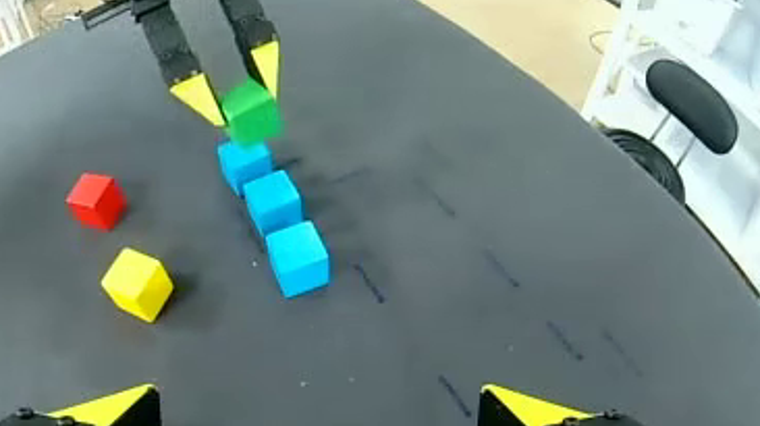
- A guess about which side of the red cube near (98, 202) the blue cube near (302, 262) is on turned out incorrect. Which side was guessed, right or left?
A: left B: right
- A
- A vertical partition drawn in the image halfway between the blue cube near (302, 262) and the red cube near (98, 202) splits the picture in two. Which part holds the red cube near (98, 202): left or right?
A: right B: left
- B
